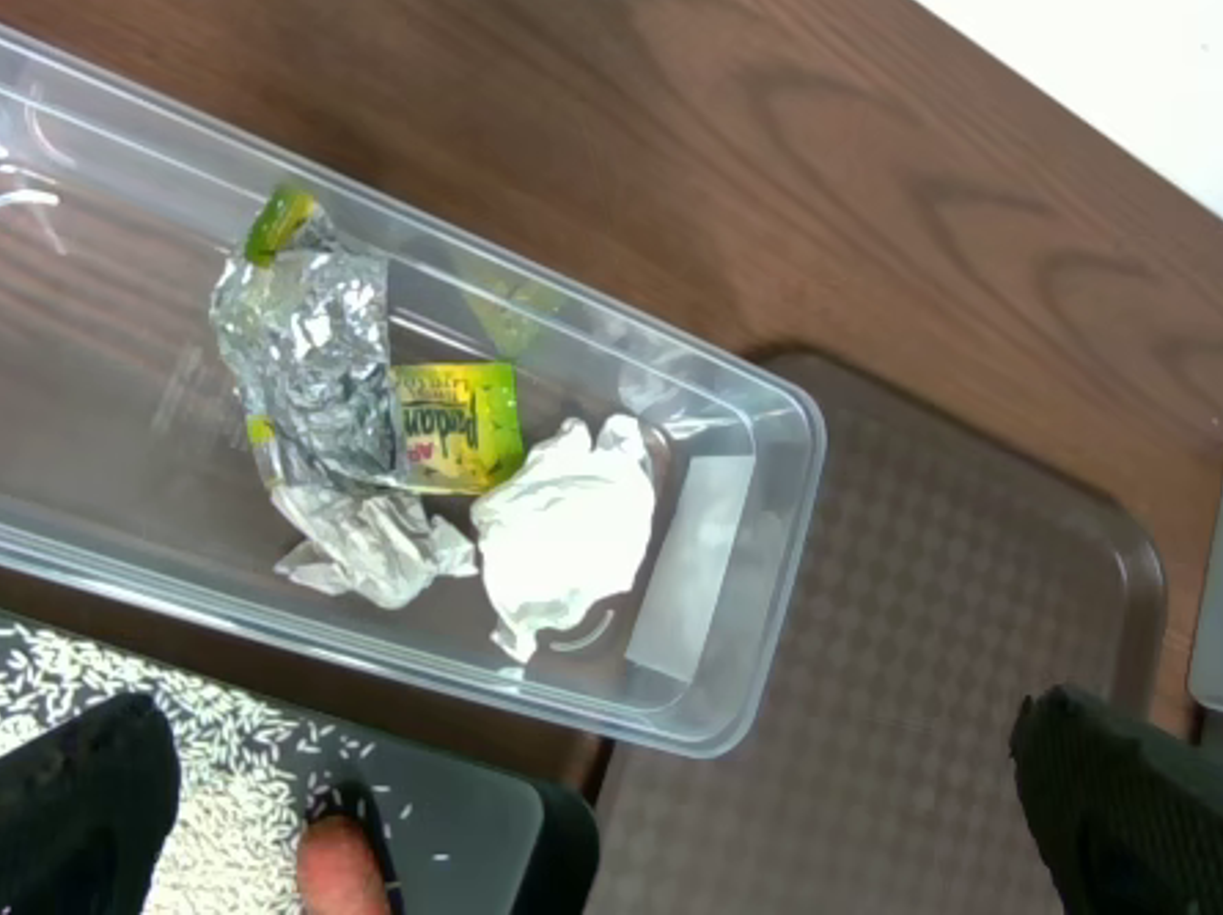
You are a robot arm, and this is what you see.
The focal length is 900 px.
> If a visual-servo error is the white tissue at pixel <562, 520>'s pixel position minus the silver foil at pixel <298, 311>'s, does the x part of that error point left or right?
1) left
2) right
2) right
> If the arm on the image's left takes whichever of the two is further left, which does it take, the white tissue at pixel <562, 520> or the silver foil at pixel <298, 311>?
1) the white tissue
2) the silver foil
2) the silver foil
